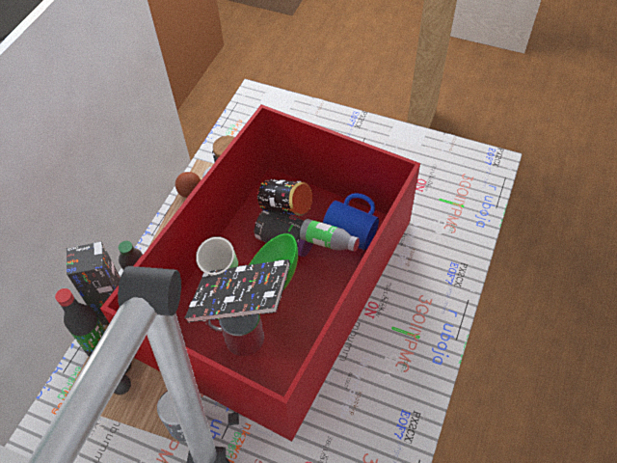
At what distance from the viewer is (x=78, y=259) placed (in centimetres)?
128.2

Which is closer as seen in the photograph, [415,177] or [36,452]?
[36,452]

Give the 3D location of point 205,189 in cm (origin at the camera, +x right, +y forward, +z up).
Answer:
(-22.3, 141.3, 9.1)

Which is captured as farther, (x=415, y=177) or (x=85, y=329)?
(x=415, y=177)

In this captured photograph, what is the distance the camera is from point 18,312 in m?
1.687

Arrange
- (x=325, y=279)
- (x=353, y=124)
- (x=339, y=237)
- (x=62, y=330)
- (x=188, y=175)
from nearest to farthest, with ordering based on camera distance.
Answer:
(x=339, y=237)
(x=325, y=279)
(x=188, y=175)
(x=353, y=124)
(x=62, y=330)

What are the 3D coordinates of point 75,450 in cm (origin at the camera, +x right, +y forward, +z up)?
(-25.0, 69.9, -23.5)

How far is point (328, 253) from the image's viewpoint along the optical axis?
154.0 centimetres

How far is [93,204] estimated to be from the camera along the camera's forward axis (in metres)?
1.859

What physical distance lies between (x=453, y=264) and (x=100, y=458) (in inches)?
34.15

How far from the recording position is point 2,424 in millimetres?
1770

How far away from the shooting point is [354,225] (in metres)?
1.488

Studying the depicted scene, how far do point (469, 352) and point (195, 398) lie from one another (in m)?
1.496

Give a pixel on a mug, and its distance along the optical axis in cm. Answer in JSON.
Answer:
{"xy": [354, 220], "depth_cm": 149.2}

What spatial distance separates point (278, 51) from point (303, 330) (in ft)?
6.759

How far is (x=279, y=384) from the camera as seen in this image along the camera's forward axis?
1.361 meters

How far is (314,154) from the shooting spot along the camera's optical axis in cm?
155.4

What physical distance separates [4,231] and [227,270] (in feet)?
1.989

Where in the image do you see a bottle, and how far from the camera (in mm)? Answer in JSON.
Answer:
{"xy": [80, 321], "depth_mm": 1283}
